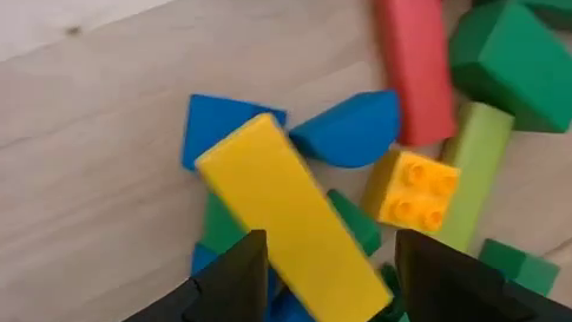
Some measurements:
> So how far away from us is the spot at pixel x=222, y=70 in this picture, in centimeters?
It's 15cm away.
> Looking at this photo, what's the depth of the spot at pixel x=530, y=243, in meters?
The spot at pixel x=530, y=243 sits about 0.21m away.
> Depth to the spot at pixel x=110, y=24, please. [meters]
Looks like 0.14m.
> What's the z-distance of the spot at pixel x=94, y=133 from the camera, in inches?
The camera is 6in from the spot at pixel x=94, y=133.
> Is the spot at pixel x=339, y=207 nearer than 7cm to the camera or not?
No
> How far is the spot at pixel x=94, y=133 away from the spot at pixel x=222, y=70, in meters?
About 0.05m apart.
